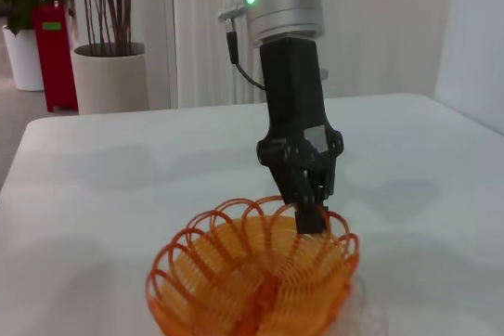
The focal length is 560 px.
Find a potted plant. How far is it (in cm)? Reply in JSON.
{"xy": [109, 65], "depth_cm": 238.3}
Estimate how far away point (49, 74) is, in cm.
289.1
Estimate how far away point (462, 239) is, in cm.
49.1
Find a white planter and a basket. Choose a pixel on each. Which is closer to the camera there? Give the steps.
White planter: at (111, 84), depth ≈ 242.8 cm
Basket: at (245, 292), depth ≈ 40.0 cm
Compare the depths: 40.0 < 242.8
Closer: basket
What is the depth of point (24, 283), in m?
0.437
